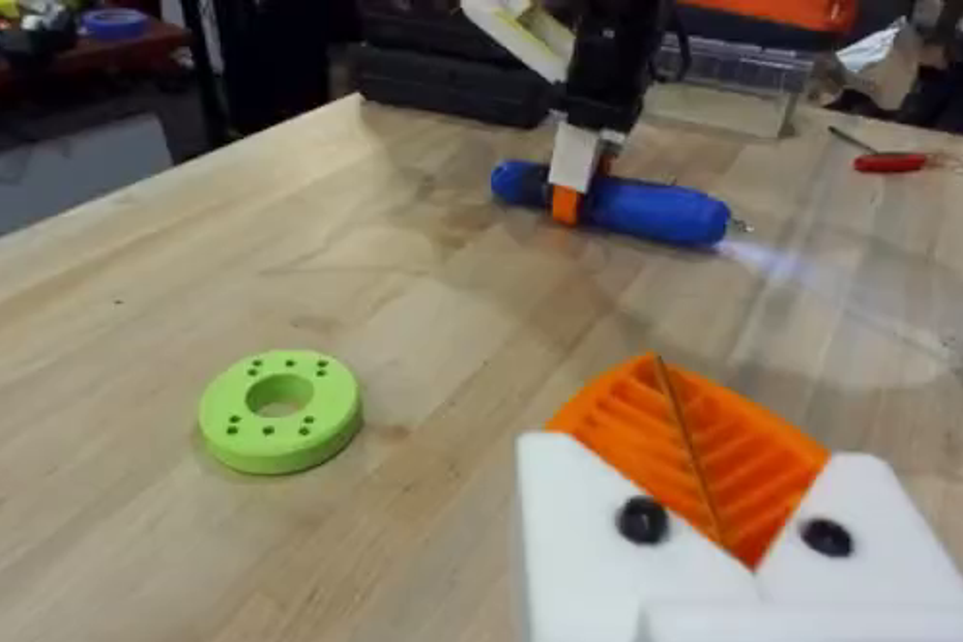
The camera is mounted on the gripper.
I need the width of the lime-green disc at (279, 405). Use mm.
87mm
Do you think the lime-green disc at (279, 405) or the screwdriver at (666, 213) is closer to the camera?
The lime-green disc
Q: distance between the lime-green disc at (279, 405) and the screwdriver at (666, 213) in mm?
345mm
